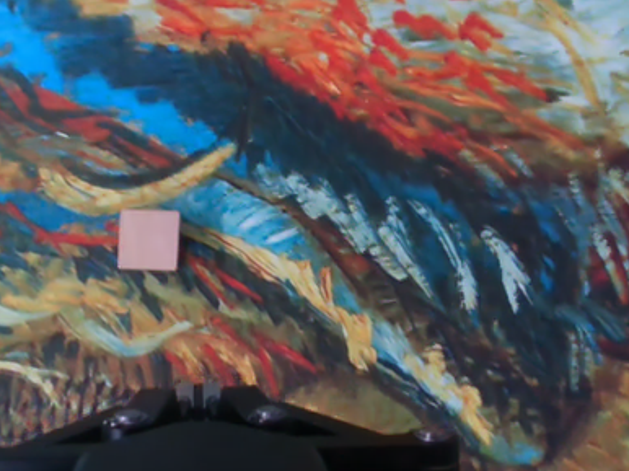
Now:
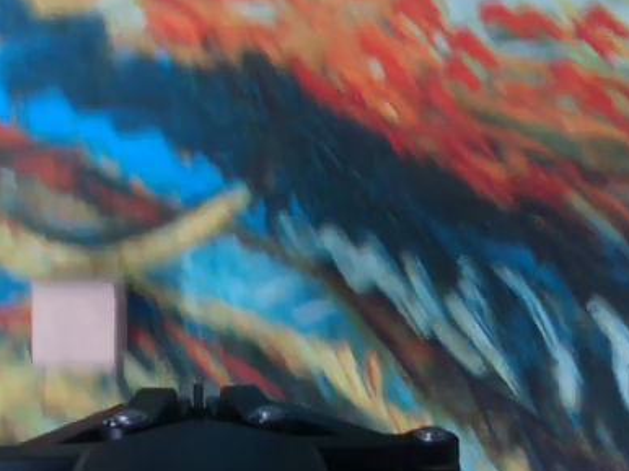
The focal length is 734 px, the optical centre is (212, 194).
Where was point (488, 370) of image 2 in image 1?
[409, 281]
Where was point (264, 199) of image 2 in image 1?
[246, 153]
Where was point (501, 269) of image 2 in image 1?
[416, 205]
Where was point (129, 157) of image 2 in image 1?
[149, 121]
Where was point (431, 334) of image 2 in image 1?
[367, 251]
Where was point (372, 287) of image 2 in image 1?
[325, 219]
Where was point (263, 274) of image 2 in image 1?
[245, 208]
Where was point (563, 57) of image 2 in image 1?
[452, 51]
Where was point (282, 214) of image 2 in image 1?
[259, 164]
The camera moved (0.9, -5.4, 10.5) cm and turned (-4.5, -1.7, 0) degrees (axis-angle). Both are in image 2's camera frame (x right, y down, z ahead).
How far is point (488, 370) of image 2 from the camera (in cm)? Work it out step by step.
In image 1: (409, 281)
Lens distortion: small
Corrected for the turn = (409, 281) rotated by (4.5, 1.7, 0) degrees = (431, 223)
Disparity in y = 223 − 370 = -147 px
Pixels from centre = 223 − 194 = 29 px
Depth = (focal length × move down − pixels from centre × move ahead) ÷ disparity = (734 × (-5.4) − 29 × 10.5) ÷ (-147) = (-3963.6 − 304.5) ÷ (-147) = -4268.1 ÷ (-147) = 29.0 cm
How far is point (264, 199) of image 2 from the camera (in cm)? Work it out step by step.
In image 1: (246, 153)
Lens distortion: small
Corrected for the turn = (246, 153) rotated by (4.5, 1.7, 0) degrees = (268, 95)
Disparity in y = 95 − 199 = -104 px
Pixels from centre = 95 − 194 = -99 px
Depth = (focal length × move down − pixels from centre × move ahead) ÷ disparity = (734 × (-5.4) − (-99) × 10.5) ÷ (-104) = (-3963.6 − (-1039.5)) ÷ (-104) = -2924.1 ÷ (-104) = 28.1 cm
